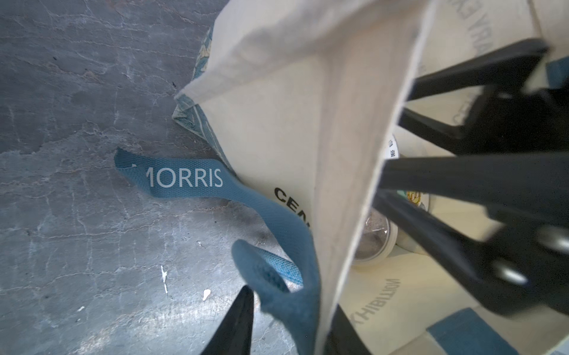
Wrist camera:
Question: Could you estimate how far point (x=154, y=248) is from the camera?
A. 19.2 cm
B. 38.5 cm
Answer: A.

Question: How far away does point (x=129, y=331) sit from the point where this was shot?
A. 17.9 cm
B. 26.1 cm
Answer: A.

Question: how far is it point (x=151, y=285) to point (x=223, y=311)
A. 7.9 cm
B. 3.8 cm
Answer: A.

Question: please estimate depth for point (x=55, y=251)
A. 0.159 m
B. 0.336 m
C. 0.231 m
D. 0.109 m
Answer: A.

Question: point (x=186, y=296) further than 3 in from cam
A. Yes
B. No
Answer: A.

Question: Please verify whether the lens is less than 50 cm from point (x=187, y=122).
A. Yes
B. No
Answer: A.

